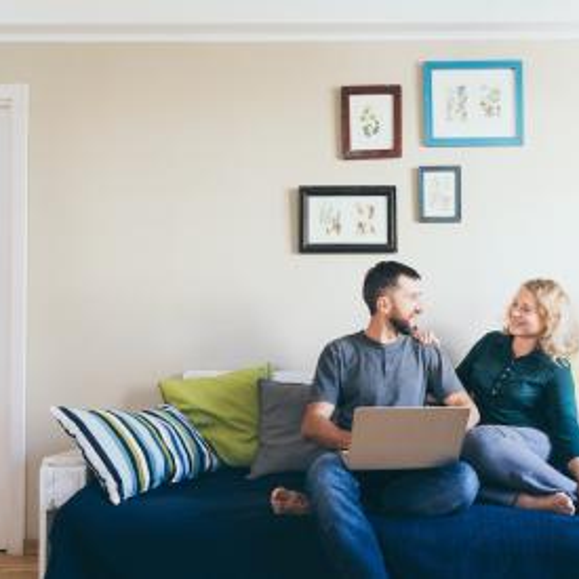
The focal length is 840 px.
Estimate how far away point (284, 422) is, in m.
2.941
